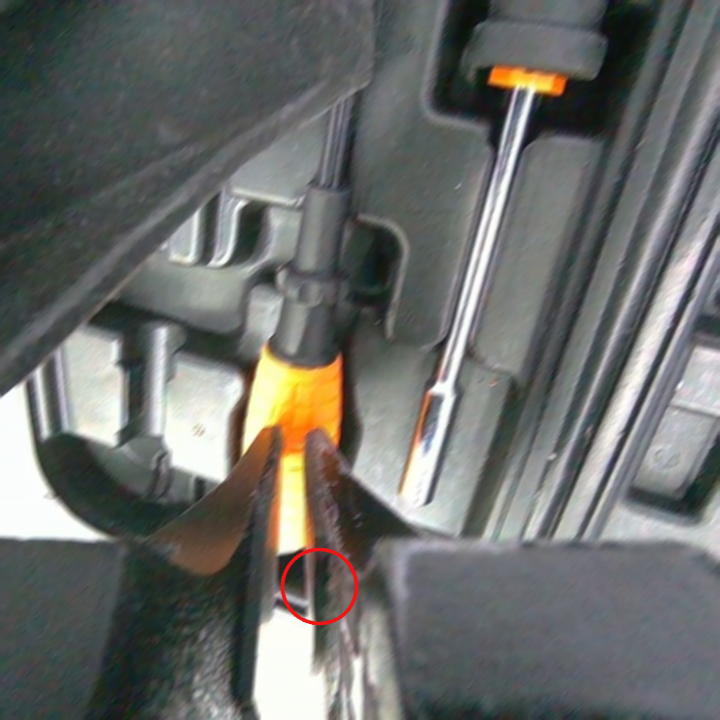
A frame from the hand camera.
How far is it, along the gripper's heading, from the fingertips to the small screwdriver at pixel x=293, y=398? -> roughly 0.5 cm
